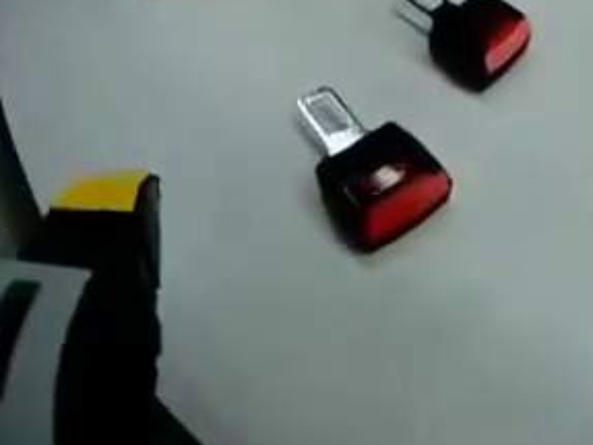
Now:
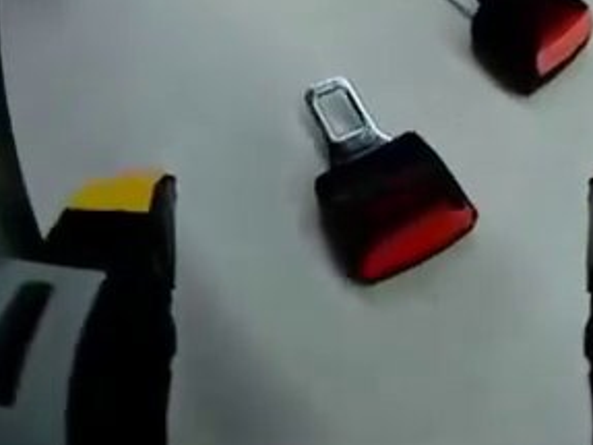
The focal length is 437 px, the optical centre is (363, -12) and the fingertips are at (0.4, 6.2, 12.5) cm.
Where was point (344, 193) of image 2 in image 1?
[340, 176]
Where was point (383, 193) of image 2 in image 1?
[374, 174]
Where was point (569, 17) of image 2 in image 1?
[509, 26]
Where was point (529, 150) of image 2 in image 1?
[487, 134]
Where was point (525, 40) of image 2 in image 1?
[475, 47]
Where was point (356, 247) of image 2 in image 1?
[355, 221]
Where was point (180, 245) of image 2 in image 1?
[165, 243]
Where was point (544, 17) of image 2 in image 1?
[489, 28]
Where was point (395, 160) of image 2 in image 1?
[380, 146]
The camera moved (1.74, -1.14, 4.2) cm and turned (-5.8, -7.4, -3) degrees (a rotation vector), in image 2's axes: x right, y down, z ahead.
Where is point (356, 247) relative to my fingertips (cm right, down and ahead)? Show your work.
Match in image 1: (355, 221)
Lens distortion: too large to triangulate
Estimated depth ≈ 13.2 cm
Right of the camera ≈ -0.3 cm
Down from the camera ≈ 8.9 cm
Offset = (right, down, depth) − fingertips = (-0.3, 8.9, 13.2) − (0.4, 6.2, 12.5) = (-0.7, 2.7, 0.7) cm
Would the fingertips close on that exact spot? no
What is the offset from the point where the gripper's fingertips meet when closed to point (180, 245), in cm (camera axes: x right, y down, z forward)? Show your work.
Match in image 1: (165, 243)
Lens distortion: large, but it mostly cancels out here
Corrected for the turn = (165, 243) rotated by (5.8, 7.4, 3) degrees = (227, 168)
Disparity in y = 168 − 245 = -77 px
Pixels from centre = 168 − (-12) = 180 px
Depth = (focal length × move down − pixels from centre × move ahead) ÷ disparity = (437 × (-1.14) − 180 × 4.2) ÷ (-77) = (-498.18 − 756) ÷ (-77) = -1254.18 ÷ (-77) = 16.3 cm
Right of the camera ≈ -8.5 cm
Down from the camera ≈ 11.8 cm
Offset = (right, down, depth) − fingertips = (-8.5, 11.8, 16.3) − (0.4, 6.2, 12.5) = (-8.9, 5.6, 3.8) cm
Would the fingertips close on that exact spot? no
